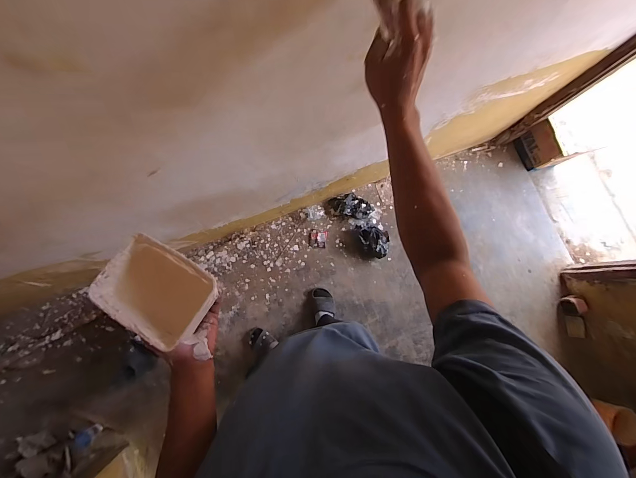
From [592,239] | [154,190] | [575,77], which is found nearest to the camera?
[154,190]

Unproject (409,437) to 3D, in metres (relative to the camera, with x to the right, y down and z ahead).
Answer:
(0.071, 0.152, 0.223)

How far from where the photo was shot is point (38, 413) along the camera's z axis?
1.211m

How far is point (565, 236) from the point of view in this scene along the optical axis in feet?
5.431

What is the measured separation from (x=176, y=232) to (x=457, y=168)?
56.66 inches

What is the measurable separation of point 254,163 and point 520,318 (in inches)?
60.73

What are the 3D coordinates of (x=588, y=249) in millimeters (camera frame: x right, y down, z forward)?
(1577, 63, 1685)

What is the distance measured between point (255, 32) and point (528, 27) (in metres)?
0.651

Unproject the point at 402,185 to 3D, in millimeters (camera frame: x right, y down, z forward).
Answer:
(121, -77, 417)

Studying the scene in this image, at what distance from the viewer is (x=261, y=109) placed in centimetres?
58.3

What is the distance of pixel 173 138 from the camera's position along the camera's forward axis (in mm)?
558

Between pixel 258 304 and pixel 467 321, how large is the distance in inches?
47.77

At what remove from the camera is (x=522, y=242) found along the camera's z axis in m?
1.560

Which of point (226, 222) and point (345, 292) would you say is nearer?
point (226, 222)

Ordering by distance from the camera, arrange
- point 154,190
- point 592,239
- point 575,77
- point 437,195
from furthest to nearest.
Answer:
1. point 592,239
2. point 575,77
3. point 154,190
4. point 437,195

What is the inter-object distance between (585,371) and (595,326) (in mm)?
272

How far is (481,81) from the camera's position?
87.4 centimetres

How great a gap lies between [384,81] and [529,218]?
5.295ft

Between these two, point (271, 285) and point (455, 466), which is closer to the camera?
point (455, 466)

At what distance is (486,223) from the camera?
5.074ft

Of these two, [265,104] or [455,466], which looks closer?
[455,466]

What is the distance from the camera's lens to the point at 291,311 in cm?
141.6

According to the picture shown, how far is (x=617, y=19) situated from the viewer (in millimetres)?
778
